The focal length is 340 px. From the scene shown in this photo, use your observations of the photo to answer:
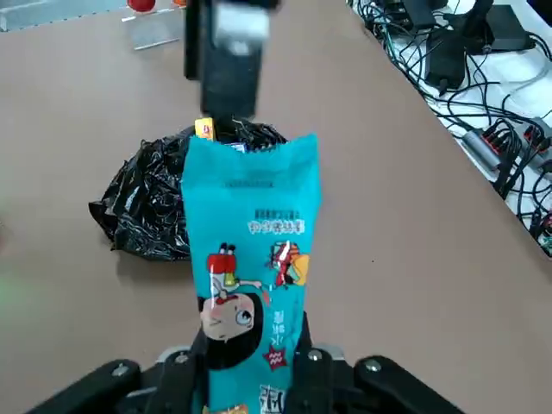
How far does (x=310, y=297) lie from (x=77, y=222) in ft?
1.505

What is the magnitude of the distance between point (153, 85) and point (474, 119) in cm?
76.0

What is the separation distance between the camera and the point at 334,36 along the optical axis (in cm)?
90.2

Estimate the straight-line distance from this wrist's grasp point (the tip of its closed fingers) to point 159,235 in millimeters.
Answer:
467

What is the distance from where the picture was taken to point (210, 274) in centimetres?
11.3

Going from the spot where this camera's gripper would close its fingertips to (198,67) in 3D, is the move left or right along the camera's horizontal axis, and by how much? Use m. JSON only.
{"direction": "left", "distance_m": 0.029}

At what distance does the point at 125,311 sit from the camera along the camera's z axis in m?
0.551

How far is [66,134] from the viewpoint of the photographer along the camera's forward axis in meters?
0.741

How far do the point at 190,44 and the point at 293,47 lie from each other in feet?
2.568

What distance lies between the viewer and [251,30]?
0.447ft

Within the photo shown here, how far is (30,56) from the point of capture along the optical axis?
87.2cm

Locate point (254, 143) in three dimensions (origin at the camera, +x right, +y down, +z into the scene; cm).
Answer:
(-4.5, -13.1, 67.3)

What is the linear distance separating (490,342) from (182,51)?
92.9 centimetres

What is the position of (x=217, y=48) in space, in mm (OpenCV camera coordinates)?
(-25, -66, 138)

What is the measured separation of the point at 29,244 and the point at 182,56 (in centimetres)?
56.9

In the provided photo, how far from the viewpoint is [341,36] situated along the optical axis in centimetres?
90.2

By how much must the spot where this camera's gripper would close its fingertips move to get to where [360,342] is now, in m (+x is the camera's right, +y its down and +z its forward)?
(0.141, 0.158, 0.370)

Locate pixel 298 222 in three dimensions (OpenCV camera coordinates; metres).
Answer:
(0.007, 0.005, 0.113)

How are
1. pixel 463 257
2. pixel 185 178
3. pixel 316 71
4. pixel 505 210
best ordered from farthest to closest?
pixel 316 71 > pixel 505 210 > pixel 463 257 > pixel 185 178

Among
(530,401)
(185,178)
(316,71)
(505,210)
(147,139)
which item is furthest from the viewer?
(316,71)

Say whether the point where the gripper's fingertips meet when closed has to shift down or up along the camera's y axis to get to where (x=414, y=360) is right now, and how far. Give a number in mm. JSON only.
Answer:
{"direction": "down", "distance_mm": 181}

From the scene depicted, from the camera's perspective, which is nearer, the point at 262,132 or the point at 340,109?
the point at 262,132

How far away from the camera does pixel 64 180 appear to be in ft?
2.230

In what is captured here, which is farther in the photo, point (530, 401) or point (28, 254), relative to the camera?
point (28, 254)

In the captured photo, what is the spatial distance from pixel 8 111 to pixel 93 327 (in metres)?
0.584

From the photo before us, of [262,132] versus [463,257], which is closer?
[463,257]

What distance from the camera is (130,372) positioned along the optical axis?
0.336 ft
